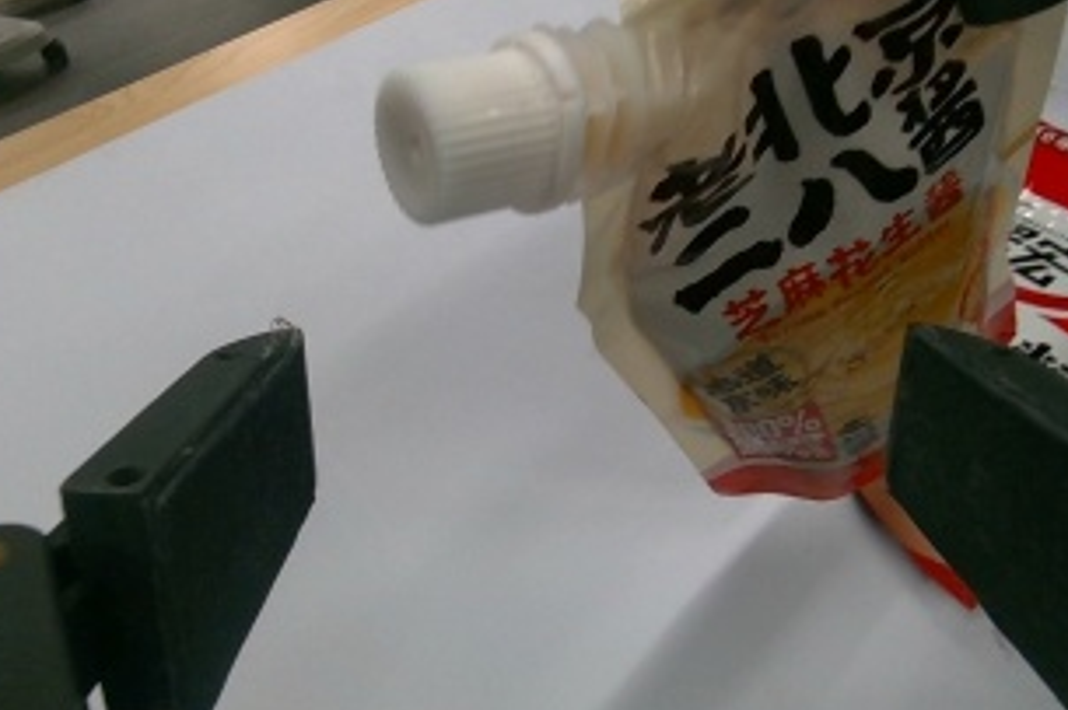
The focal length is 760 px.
To stack the cream spouted sauce pouch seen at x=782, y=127 on top of the white cap seen at x=477, y=113, which way across the picture must the cream spouted sauce pouch be moved, left or right? left
To tow the white cap seen at x=477, y=113 farther from the cream spouted sauce pouch, which way should the robot drag it, left or right? left
